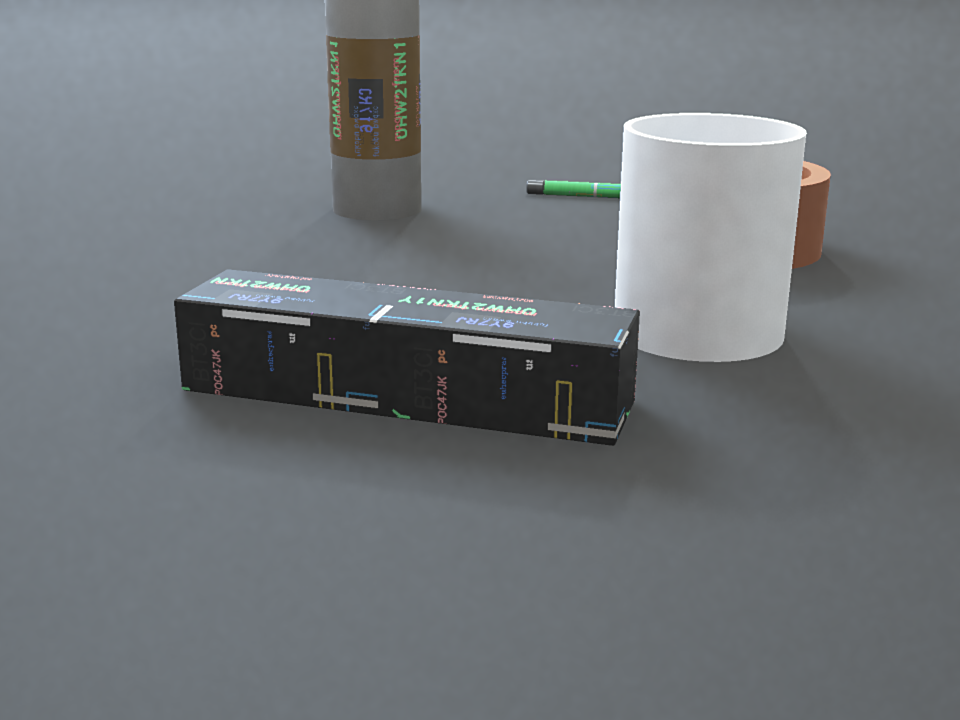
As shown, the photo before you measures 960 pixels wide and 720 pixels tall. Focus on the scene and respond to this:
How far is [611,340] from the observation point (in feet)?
1.434

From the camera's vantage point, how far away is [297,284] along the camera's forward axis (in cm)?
49.9

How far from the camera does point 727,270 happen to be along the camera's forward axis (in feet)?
1.690

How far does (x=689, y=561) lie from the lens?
0.368 metres

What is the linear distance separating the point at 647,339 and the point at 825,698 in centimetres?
25.5

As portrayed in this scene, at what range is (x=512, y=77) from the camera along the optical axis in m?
1.416

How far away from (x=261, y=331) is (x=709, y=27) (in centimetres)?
173.1

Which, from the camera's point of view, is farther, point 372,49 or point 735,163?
point 372,49

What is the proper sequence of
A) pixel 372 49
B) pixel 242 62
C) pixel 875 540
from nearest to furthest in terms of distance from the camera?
pixel 875 540, pixel 372 49, pixel 242 62

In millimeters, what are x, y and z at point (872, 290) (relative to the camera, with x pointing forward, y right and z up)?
(632, 212, 38)

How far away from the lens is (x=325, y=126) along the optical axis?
3.581 ft

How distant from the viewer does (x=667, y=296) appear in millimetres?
526

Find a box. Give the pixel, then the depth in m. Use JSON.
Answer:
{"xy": [412, 353], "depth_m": 0.457}

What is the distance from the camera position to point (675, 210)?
0.511m

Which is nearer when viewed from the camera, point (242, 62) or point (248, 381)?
point (248, 381)

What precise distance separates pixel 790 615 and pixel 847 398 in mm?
175

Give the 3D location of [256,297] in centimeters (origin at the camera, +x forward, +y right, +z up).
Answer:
(48.2, -9.2, 2.6)

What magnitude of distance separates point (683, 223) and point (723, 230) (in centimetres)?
1.7
